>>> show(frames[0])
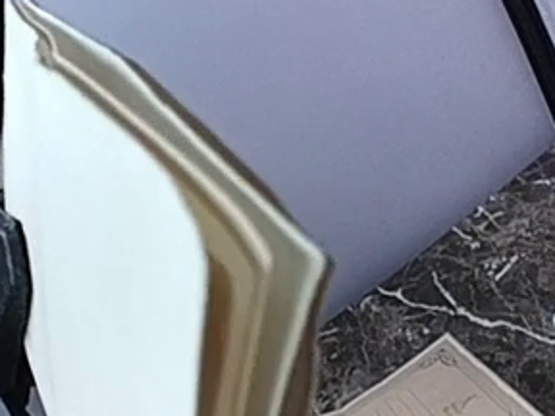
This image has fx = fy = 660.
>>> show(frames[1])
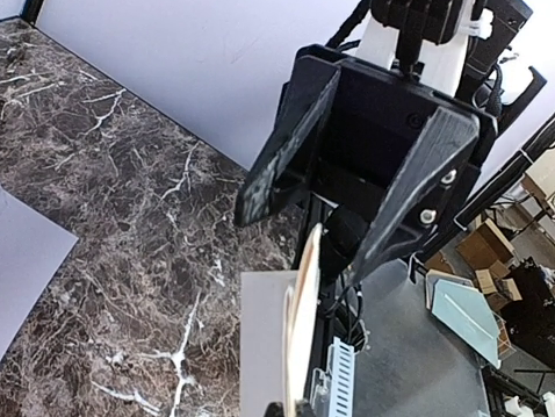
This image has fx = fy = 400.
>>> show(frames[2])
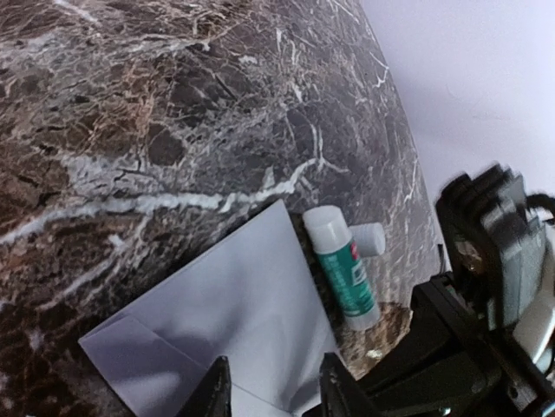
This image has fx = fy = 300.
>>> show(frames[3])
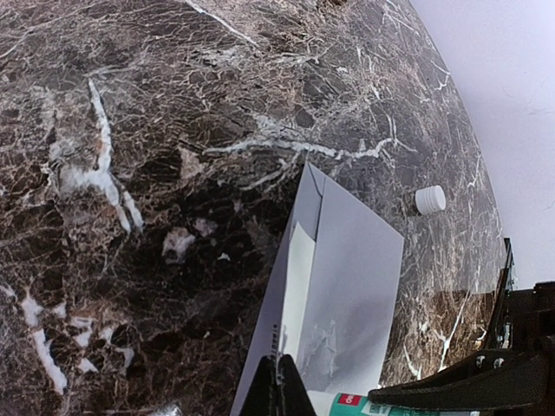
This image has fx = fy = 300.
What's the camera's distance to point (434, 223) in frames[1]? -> Somewhere near 16.8 centimeters.
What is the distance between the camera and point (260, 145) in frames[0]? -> I'd estimate 73.5 centimeters.
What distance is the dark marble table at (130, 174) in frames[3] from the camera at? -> 11.3 centimeters from the camera.
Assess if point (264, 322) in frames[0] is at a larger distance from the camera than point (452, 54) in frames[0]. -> no
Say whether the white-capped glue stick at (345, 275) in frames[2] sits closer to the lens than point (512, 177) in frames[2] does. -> no
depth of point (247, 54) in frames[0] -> It's 71.0 centimeters away.
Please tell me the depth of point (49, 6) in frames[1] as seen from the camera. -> 68.7 centimeters from the camera.
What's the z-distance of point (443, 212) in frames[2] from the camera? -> The camera is 8.7 centimeters from point (443, 212) in frames[2].
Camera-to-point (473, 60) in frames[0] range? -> Roughly 80.8 centimeters.
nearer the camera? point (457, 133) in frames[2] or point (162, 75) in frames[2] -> Point (162, 75) in frames[2] is nearer the lens.
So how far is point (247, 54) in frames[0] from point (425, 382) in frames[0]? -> Around 38.8 centimeters.
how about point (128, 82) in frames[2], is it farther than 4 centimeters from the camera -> yes
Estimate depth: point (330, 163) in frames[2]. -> The depth is 20.5 centimeters.
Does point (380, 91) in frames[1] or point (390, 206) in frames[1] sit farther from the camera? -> My answer is point (380, 91) in frames[1].
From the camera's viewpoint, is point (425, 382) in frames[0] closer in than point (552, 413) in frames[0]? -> no
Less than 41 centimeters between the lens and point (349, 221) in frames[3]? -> yes
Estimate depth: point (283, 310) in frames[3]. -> It's about 13.8 centimeters away.
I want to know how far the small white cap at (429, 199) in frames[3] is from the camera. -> Roughly 24.0 centimeters from the viewpoint.
